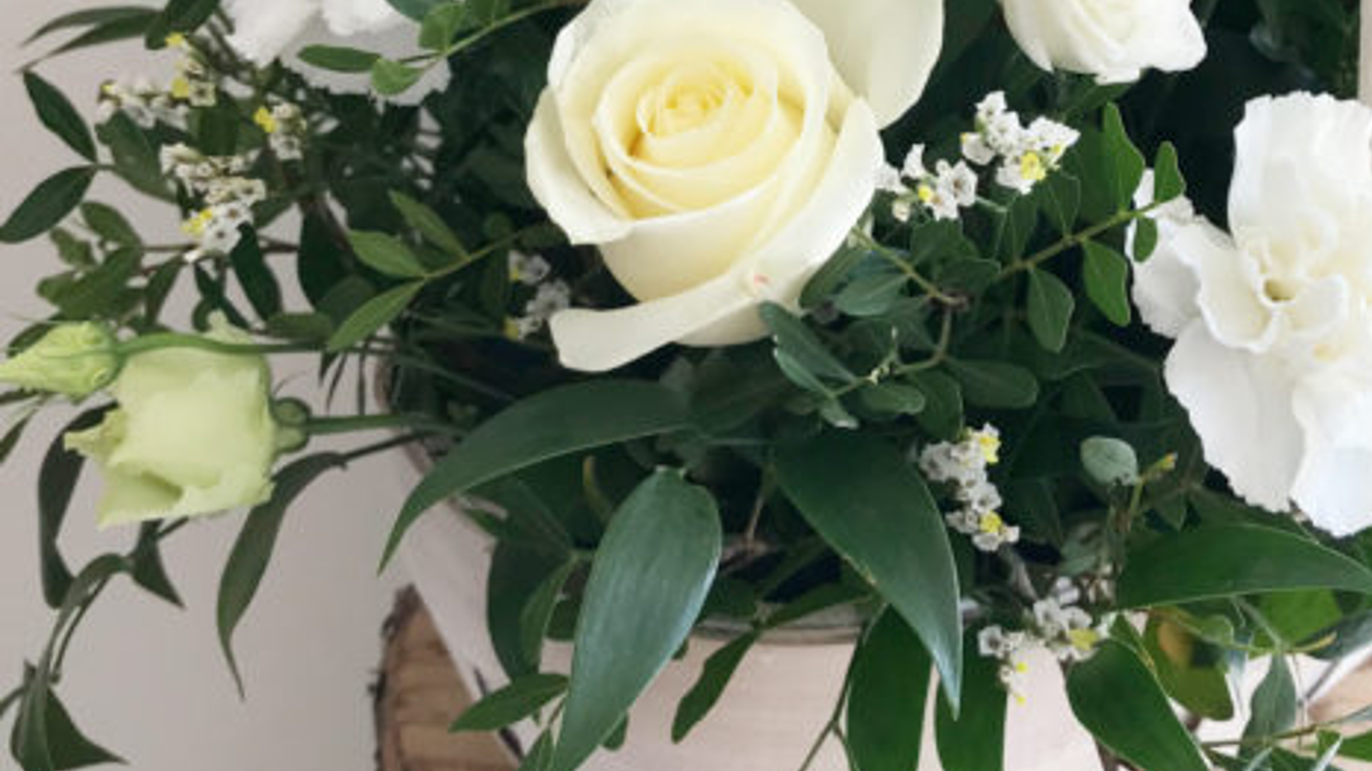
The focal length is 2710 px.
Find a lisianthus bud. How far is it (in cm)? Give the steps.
Pixel: (184, 434)
Edge pixels: (98, 504), (269, 369)
Apparent size = √((269 − 98)² + (504 − 369)²) = 218 px
Physical size ≈ 3.7 cm
Depth = focal length × physical size ÷ apparent size = 2710 × 3.7 ÷ 218 = 46.0 cm
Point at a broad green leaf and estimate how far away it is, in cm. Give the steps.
Pixel: (543, 436)
Edge pixels: (393, 522), (672, 386)
Apparent size = √((672 − 393)² + (522 − 386)²) = 310 px
Physical size ≈ 5.2 cm
Depth = focal length × physical size ÷ apparent size = 2710 × 5.2 ÷ 310 = 45.5 cm
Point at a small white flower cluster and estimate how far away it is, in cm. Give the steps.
Pixel: (970, 484)
Edge pixels: (955, 439), (993, 548)
Apparent size = √((993 − 955)² + (548 − 439)²) = 115 px
Physical size ≈ 2.0 cm
Depth = focal length × physical size ÷ apparent size = 2710 × 2.0 ÷ 115 = 47.1 cm
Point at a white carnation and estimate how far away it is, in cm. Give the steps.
Pixel: (1326, 316)
Edge pixels: (1293, 95), (1355, 531)
Apparent size = √((1355 − 1293)² + (531 − 95)²) = 440 px
Physical size ≈ 7.1 cm
Depth = focal length × physical size ÷ apparent size = 2710 × 7.1 ÷ 440 = 43.7 cm
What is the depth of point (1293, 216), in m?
0.443
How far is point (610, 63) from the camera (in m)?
0.432
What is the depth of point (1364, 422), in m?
0.435
